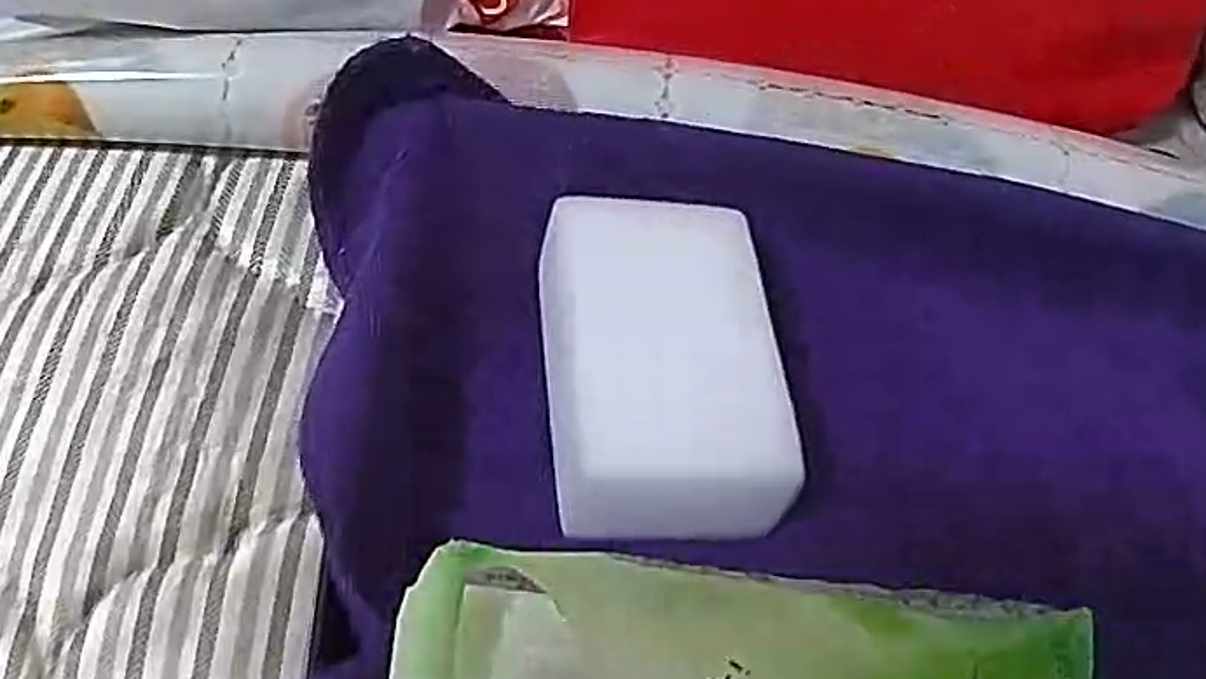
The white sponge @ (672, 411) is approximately 5.3 centimetres in width.
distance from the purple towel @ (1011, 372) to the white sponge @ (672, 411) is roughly 11.7 centimetres
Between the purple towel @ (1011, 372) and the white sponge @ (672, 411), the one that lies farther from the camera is the purple towel.
